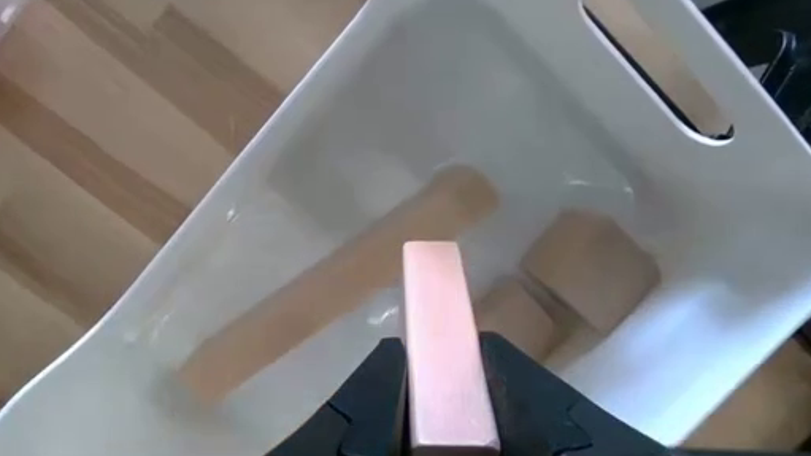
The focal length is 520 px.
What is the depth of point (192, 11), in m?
0.18
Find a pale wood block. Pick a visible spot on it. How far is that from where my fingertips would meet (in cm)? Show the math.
Where the fingertips would meet: at (439, 357), depth ≈ 10.9 cm
Pale wood block: at (586, 259), depth ≈ 18.5 cm
Ahead = object depth − fingertip depth = 18.5 − 10.9 = 7.6 cm
Right of the fingertips ≈ 6.0 cm
Down from the fingertips ≈ -2.2 cm
Total distance = √(ahead² + right² + down²) = √(7.6² + 6.0² + (-2.2)²) = 9.9 cm
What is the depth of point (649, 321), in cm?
17.5
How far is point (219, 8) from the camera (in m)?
0.18
